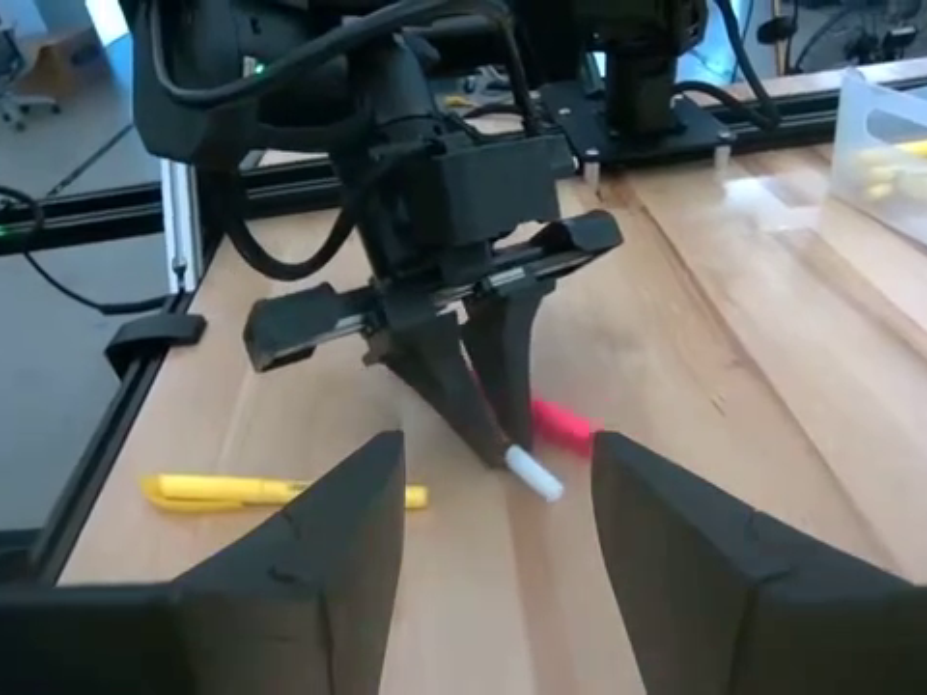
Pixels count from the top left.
end effector to the yellow marker at (x=182, y=493) axial ... 14 centimetres
TCP correction for the yellow marker at (x=182, y=493) ... Left by 13 centimetres and down by 10 centimetres
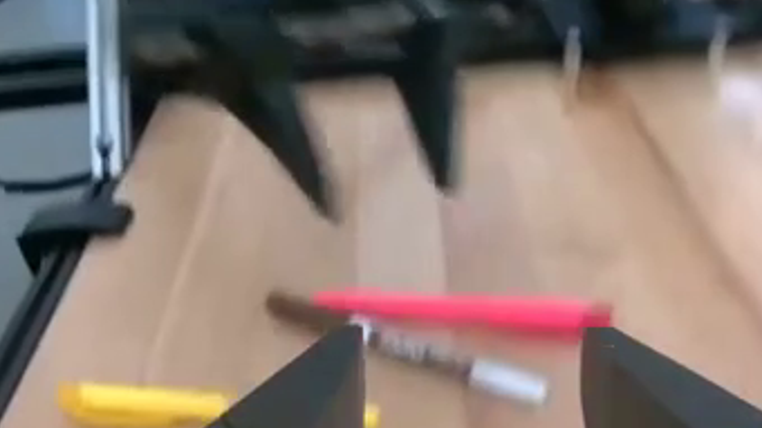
end effector to the yellow marker at (x=106, y=406) axial ... 15 centimetres
TCP correction for the yellow marker at (x=106, y=406) ... Left by 13 centimetres and down by 11 centimetres
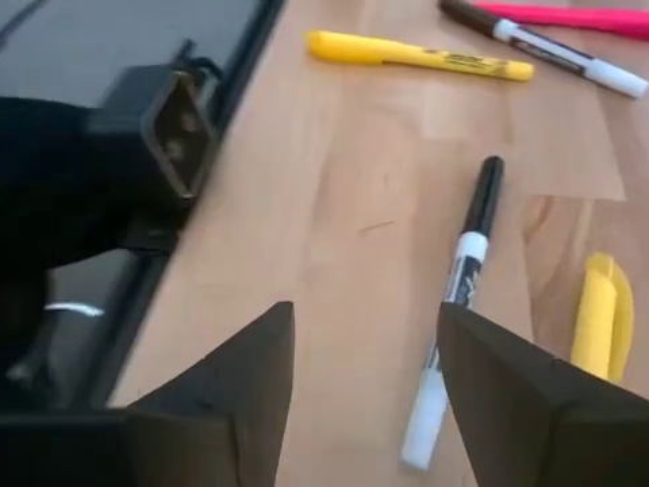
end effector to the yellow marker at (x=342, y=48) axial ... 19 centimetres
TCP correction for the black cap at (x=482, y=22) ... Right by 8 centimetres and up by 9 centimetres
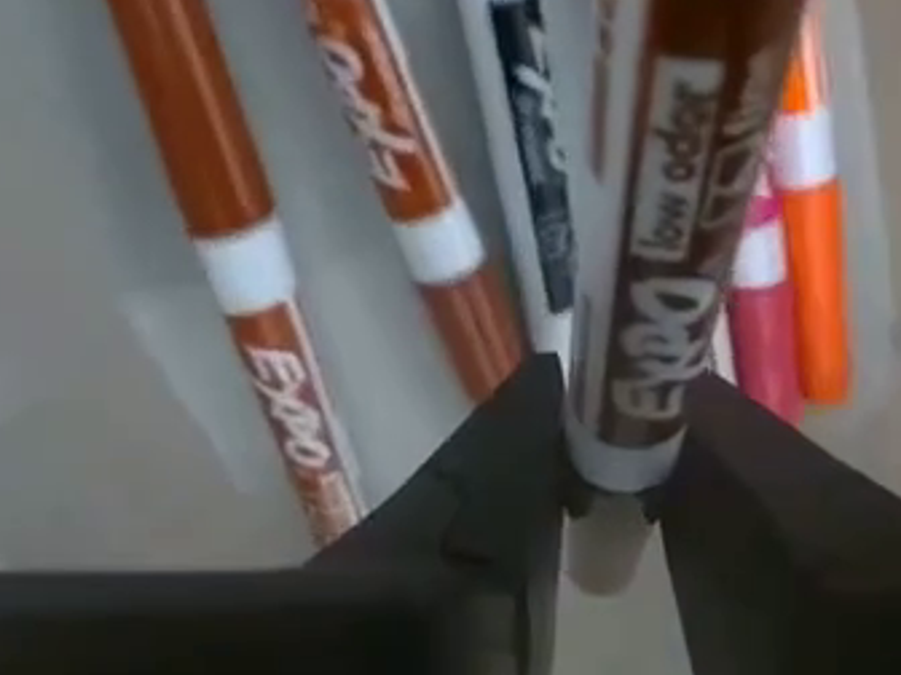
end effector to the pink marker at (x=760, y=290) axial ... 4 centimetres
